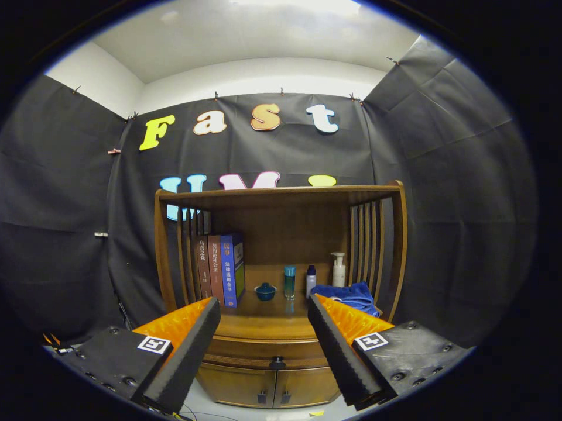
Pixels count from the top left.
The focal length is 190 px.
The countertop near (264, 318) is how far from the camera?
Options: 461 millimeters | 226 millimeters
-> 461 millimeters
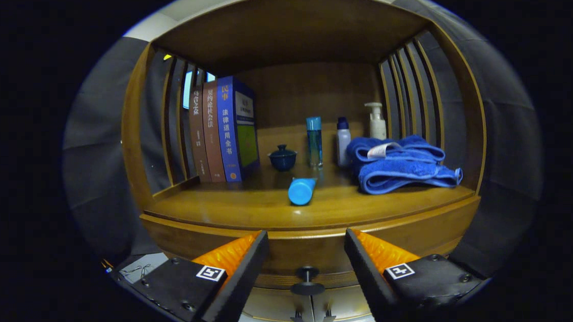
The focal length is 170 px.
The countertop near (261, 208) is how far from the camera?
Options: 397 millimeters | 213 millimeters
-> 213 millimeters
